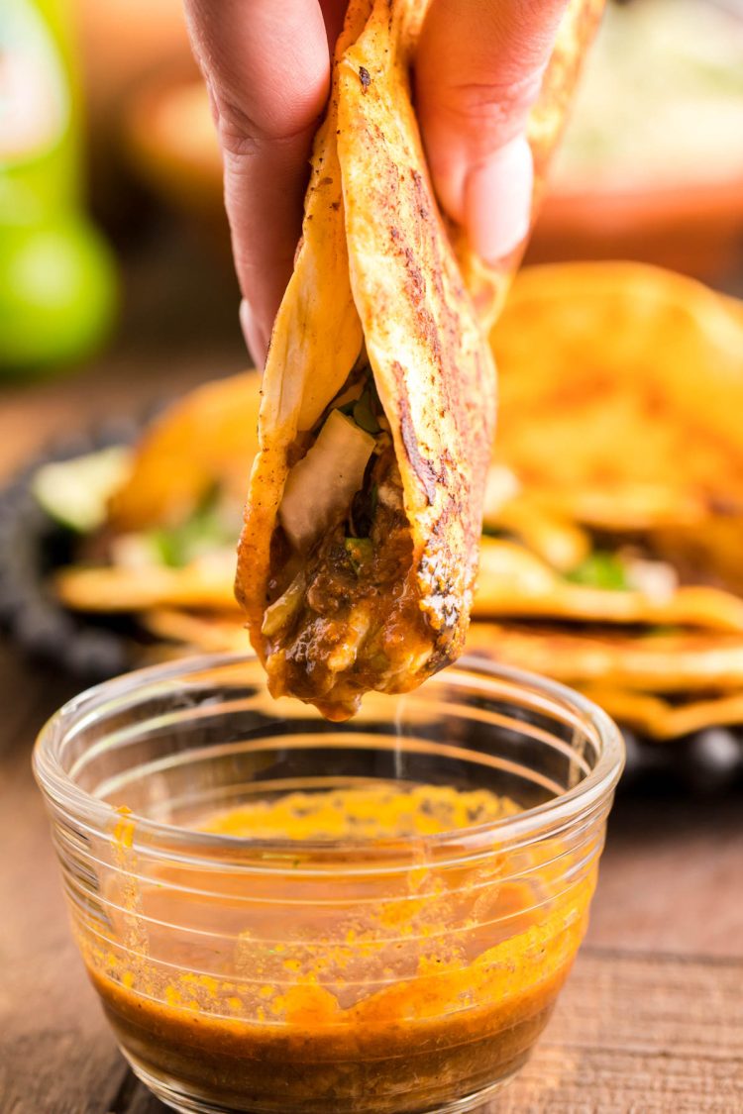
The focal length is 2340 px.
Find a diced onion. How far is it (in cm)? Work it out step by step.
Location: (324, 479)
Endpoints: (291, 542), (356, 424)
Size in pixels = sqrt((356 - 291)^2 + (542 - 424)^2) = 135 px
True size: about 1.9 cm
Distance from the camera = focal length * true size / size in pixels = 2340 * 1.9 / 135 = 32.9 cm
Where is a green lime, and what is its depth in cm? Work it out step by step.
Location: (81, 487)
Endpoints: (44, 508), (131, 457)
Size in pixels = sqrt((131 - 44)^2 + (508 - 457)^2) = 101 px
True size: about 2.6 cm
Distance from the camera = focal length * true size / size in pixels = 2340 * 2.6 / 101 = 60.2 cm
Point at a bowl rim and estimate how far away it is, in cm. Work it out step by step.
Location: (441, 840)
Endpoints: (36, 773), (619, 768)
Size in pixels = sqrt((619 - 36)^2 + (773 - 768)^2) = 583 px
True size: about 8.6 cm
Distance from the camera = focal length * true size / size in pixels = 2340 * 8.6 / 583 = 34.5 cm
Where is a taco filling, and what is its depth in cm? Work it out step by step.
Location: (346, 559)
Endpoints: (339, 700), (363, 355)
Size in pixels = sqrt((363 - 339)^2 + (700 - 355)^2) = 346 px
True size: about 4.9 cm
Distance from the camera = focal length * true size / size in pixels = 2340 * 4.9 / 346 = 33.1 cm
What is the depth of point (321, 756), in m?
0.397
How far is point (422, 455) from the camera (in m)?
0.320
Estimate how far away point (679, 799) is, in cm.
47.9
